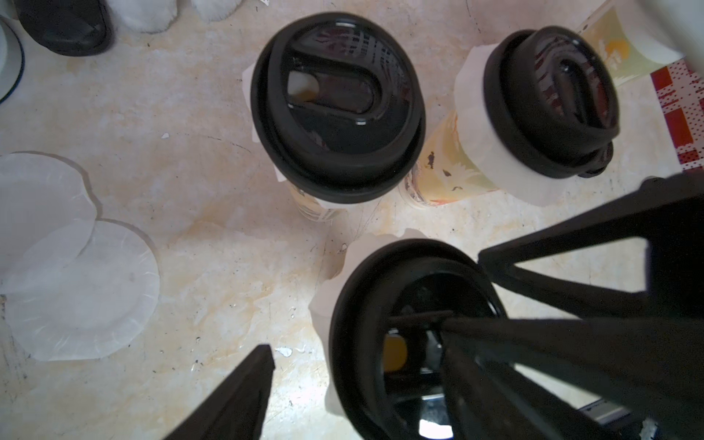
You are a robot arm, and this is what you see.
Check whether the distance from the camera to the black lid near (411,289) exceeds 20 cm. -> No.
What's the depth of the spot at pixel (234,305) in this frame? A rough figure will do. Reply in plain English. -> Depth: 25 cm.
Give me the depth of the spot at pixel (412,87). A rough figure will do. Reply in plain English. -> Roughly 12 cm.
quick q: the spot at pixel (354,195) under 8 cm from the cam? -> No.
